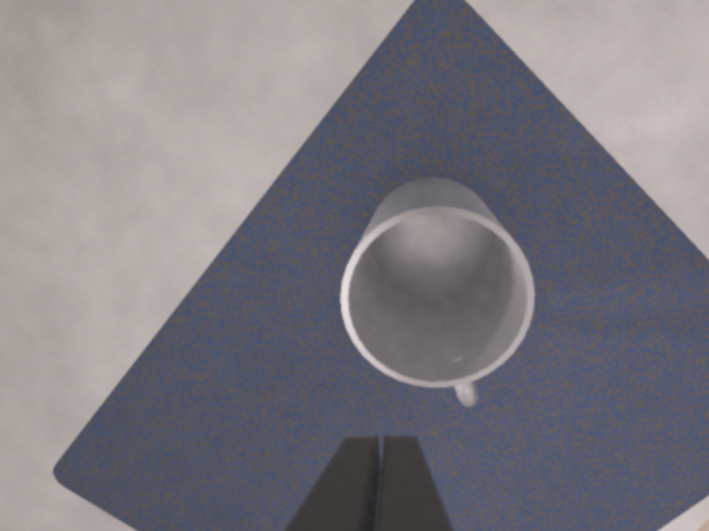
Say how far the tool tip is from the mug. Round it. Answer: 9 inches
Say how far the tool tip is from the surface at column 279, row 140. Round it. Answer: 10 inches
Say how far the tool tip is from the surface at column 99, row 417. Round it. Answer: 14 inches
